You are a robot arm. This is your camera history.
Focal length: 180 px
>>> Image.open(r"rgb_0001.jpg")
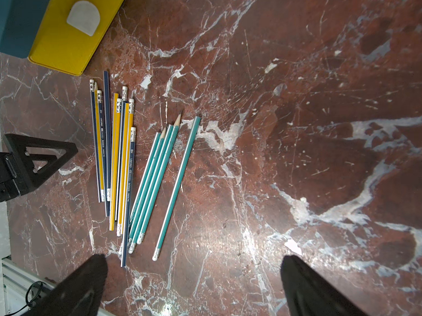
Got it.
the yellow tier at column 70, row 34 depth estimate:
236 millimeters
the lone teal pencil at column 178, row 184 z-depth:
226 millimeters
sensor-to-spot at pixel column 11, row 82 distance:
415 millimeters
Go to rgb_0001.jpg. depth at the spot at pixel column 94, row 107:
285 millimeters
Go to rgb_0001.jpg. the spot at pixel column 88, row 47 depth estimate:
265 millimeters
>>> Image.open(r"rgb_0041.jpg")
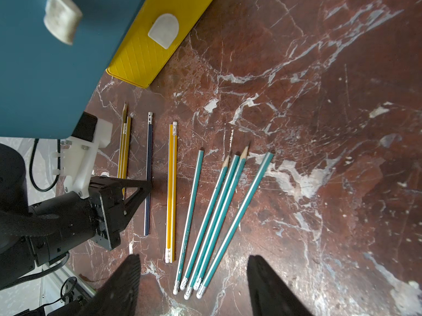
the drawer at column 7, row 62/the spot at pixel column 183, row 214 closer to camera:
The drawer at column 7, row 62
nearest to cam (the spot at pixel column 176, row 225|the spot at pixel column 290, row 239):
The spot at pixel column 290, row 239
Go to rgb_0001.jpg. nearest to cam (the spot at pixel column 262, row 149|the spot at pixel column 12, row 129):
The spot at pixel column 262, row 149
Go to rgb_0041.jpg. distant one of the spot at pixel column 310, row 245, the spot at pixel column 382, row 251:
The spot at pixel column 310, row 245
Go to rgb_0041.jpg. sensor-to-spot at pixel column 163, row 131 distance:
287 millimeters
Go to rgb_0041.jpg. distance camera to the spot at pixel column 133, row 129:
328 millimeters
